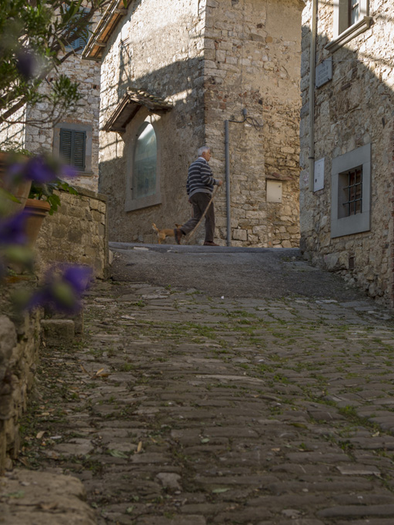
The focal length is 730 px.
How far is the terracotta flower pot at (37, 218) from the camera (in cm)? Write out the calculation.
Endpoints: (46, 201), (28, 243)
Physical size: about 31.6 cm
Size in the image = sqrt((46 - 28)^2 + (243 - 201)^2) = 46 px
Distance from the camera = focal length * physical size / size in the image = 730 * 31.6 / 46 = 501.5 cm
